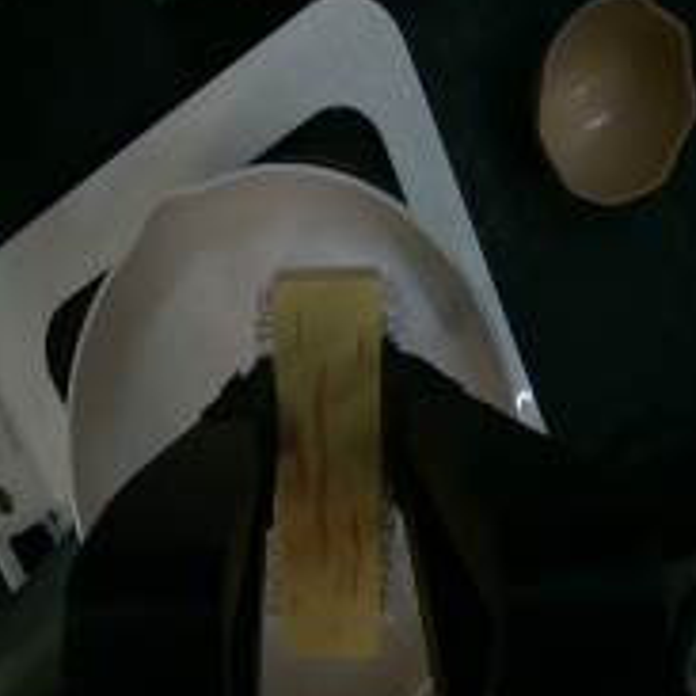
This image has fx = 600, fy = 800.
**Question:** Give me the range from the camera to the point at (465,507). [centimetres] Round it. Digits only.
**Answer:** 9

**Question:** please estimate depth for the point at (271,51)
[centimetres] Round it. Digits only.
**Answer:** 16

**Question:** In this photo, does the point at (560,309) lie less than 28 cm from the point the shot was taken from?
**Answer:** Yes.

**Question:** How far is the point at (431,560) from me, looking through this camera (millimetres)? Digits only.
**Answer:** 117

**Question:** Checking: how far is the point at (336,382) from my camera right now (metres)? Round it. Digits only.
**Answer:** 0.12

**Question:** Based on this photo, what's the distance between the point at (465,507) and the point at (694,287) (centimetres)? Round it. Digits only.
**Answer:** 16

